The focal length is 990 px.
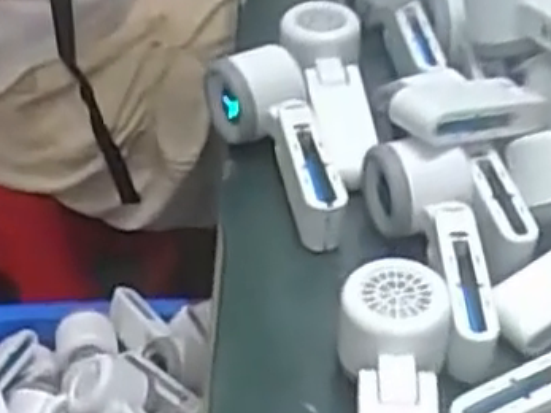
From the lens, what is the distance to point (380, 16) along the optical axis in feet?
2.556

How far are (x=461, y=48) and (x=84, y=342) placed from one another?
44.8 cm

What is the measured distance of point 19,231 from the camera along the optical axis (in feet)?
3.811

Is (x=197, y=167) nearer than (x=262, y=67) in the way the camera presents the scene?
No

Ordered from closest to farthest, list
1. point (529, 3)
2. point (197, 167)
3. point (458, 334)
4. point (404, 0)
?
point (458, 334) < point (529, 3) < point (404, 0) < point (197, 167)

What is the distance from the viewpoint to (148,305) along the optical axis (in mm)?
983

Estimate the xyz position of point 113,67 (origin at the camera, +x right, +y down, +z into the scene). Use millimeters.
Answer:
(-168, -143, 1038)

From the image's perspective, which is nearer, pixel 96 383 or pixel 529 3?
pixel 529 3

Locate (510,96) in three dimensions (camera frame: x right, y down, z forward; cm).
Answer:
(14.8, -6.9, 62.9)

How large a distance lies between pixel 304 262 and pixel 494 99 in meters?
0.158

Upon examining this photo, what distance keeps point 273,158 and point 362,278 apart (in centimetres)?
17.0

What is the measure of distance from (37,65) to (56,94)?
38 millimetres

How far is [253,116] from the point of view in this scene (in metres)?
0.673

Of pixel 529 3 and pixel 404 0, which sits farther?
pixel 404 0

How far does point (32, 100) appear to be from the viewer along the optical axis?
1.004 m

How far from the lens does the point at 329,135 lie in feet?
2.314

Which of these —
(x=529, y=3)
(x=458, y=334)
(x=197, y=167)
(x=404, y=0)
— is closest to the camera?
(x=458, y=334)

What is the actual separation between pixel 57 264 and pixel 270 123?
2.144ft

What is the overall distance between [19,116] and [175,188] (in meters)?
0.192

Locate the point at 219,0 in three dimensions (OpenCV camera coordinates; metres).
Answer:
(-0.063, -0.232, 1.140)

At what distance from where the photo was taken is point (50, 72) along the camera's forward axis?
990mm

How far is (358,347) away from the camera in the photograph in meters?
0.507

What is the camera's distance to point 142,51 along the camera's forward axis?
1.063 metres
